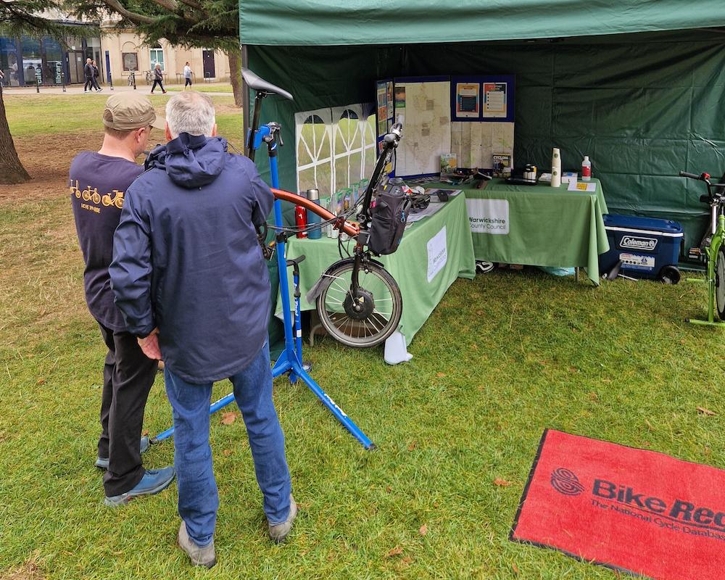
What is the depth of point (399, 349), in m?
3.943
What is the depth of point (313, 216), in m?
3.971
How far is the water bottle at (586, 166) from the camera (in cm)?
557.0
